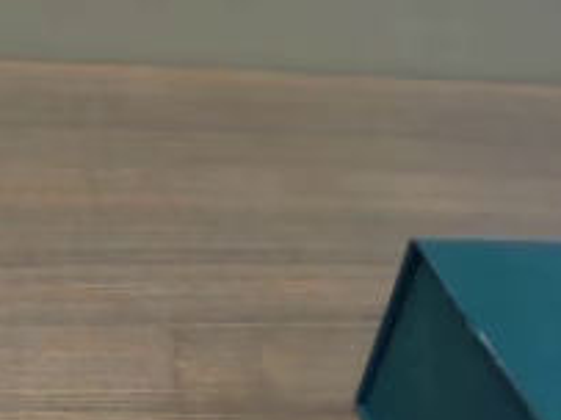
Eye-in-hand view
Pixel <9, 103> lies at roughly 54 cm from the camera.
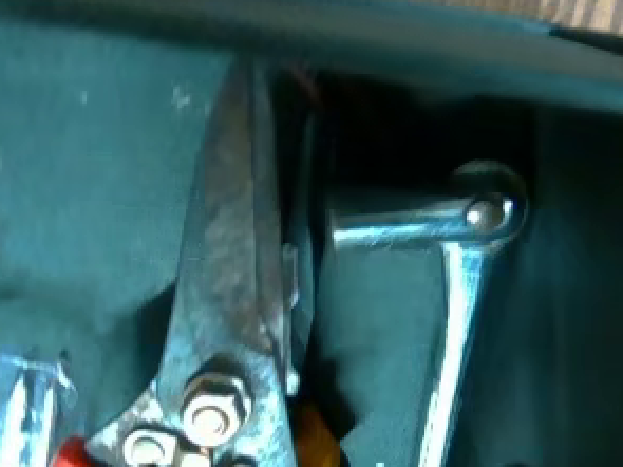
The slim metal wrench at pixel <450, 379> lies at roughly 14 cm from the camera.
